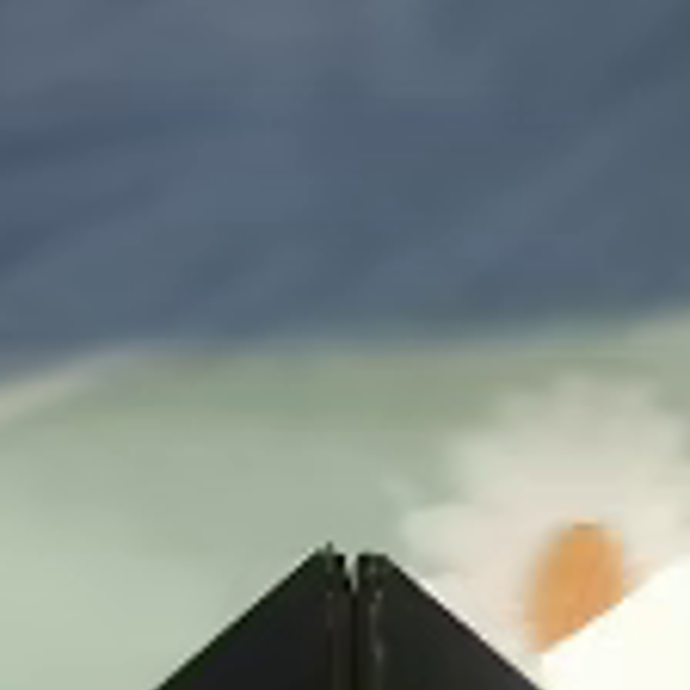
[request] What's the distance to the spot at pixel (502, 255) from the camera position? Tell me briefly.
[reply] The spot at pixel (502, 255) lies at roughly 38.3 centimeters from the camera.
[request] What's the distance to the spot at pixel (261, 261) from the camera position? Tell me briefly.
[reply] The spot at pixel (261, 261) lies at roughly 34.1 centimeters from the camera.
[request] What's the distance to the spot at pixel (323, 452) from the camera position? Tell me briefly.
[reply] The spot at pixel (323, 452) lies at roughly 35.0 centimeters from the camera.
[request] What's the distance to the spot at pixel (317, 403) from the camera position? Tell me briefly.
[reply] The spot at pixel (317, 403) lies at roughly 34.9 centimeters from the camera.
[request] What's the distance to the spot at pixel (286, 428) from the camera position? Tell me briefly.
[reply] The spot at pixel (286, 428) lies at roughly 34.4 centimeters from the camera.
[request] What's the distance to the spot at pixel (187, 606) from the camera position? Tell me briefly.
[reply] The spot at pixel (187, 606) lies at roughly 32.8 centimeters from the camera.
